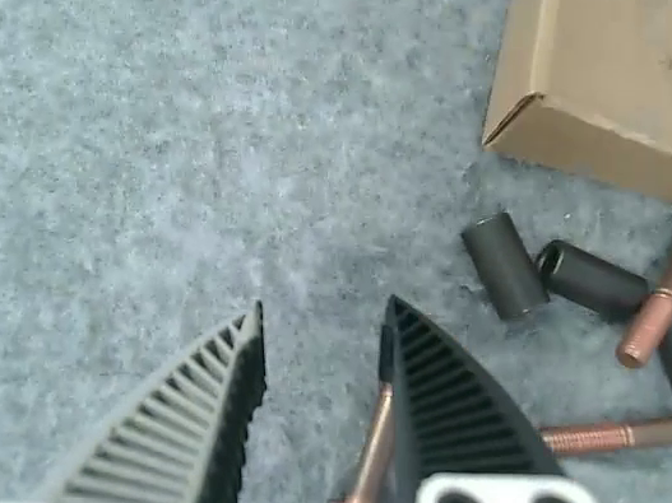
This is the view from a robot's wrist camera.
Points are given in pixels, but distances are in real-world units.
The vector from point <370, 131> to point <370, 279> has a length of 0.05 m.
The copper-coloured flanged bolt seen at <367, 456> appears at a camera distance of 0.17 m.
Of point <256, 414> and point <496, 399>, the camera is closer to point <496, 399>.
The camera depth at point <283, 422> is 0.18 m.
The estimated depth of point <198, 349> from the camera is 0.11 m.
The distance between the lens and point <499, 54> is 0.21 m.
